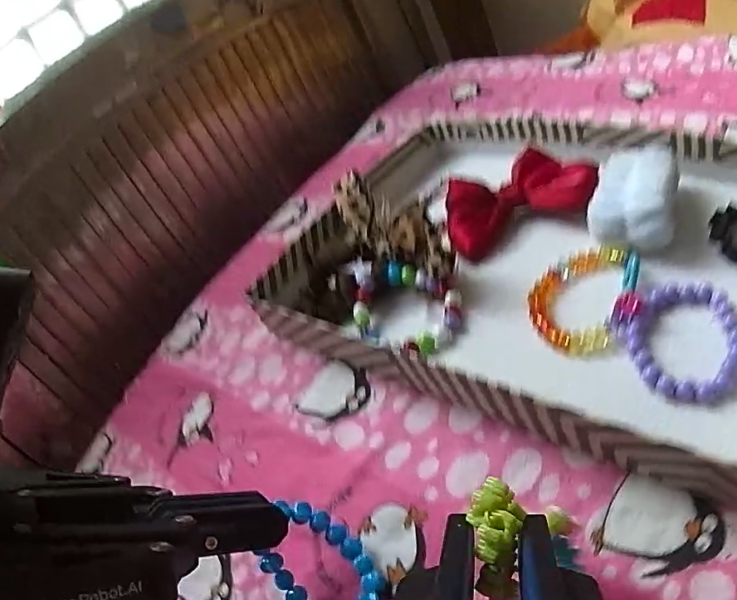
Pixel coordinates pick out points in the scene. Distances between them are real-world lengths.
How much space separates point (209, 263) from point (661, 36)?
56.8 cm

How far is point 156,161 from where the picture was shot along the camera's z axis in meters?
0.545

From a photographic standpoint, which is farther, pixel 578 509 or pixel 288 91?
pixel 288 91

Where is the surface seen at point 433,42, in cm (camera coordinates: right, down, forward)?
(8.4, -43.5, 78.0)

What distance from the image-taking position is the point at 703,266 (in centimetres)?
23.8

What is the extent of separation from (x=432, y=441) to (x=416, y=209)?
0.425ft

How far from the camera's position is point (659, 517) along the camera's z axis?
6.36 inches

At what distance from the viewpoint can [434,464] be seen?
23.0 cm

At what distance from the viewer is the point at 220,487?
11.24 inches

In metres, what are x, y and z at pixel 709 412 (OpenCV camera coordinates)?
(0.145, 0.044, 0.181)

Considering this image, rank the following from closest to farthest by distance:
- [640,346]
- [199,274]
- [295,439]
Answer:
[640,346], [295,439], [199,274]

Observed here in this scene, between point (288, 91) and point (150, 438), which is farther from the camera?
point (288, 91)

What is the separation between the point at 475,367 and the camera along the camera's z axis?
10.24 inches

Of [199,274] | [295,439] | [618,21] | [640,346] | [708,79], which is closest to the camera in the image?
[640,346]

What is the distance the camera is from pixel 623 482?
0.590 feet

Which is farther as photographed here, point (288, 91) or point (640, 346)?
point (288, 91)

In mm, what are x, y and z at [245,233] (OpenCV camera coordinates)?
(-163, -90, 657)

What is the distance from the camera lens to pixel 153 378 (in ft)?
1.367

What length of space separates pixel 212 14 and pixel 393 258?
1.451 feet

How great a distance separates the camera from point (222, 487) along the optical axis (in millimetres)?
285

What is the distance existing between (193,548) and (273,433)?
14.2 cm

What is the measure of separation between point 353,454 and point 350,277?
11.8 centimetres

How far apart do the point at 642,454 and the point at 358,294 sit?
19.9 cm
